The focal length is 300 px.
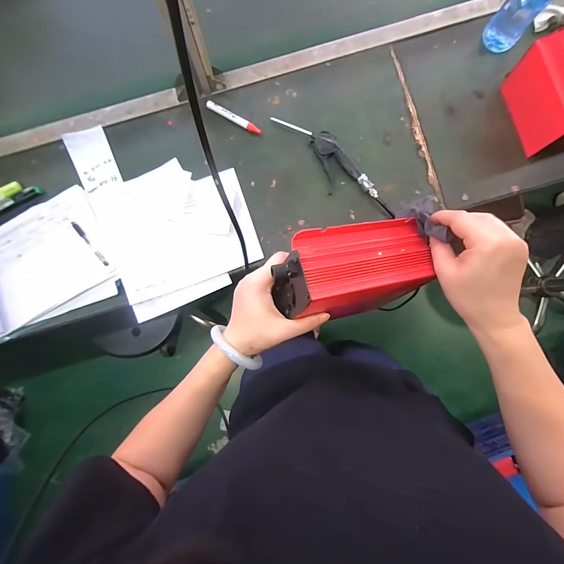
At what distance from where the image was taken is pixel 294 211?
649mm

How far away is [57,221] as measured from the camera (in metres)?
0.625

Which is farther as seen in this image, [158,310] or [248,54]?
[248,54]

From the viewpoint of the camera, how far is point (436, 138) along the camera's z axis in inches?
25.34

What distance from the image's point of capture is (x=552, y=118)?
1.743 feet

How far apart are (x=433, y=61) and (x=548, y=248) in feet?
3.294

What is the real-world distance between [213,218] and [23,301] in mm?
460

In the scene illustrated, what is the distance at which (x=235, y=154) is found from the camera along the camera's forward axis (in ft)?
2.148

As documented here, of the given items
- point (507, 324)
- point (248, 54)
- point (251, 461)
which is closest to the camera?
point (251, 461)

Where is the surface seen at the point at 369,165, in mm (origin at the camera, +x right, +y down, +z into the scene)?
(187, -248, 646)

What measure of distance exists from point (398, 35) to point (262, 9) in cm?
40.3

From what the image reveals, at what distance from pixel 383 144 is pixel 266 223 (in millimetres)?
300

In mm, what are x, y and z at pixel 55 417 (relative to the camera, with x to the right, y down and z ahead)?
(-944, 567, 1263)

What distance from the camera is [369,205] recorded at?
639 millimetres

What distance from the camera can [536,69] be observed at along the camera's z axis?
20.66 inches

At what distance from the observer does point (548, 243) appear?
121.3 centimetres

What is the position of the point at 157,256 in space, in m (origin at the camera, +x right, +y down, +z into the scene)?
(-0.261, -0.054, 0.637)

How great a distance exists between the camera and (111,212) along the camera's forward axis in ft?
2.124

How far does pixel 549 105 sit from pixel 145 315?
0.846 m

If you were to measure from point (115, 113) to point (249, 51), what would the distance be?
17.18 inches

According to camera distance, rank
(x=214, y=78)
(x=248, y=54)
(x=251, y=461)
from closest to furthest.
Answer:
1. (x=251, y=461)
2. (x=214, y=78)
3. (x=248, y=54)

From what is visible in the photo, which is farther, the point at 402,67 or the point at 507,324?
the point at 402,67

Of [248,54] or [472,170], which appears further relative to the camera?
[248,54]
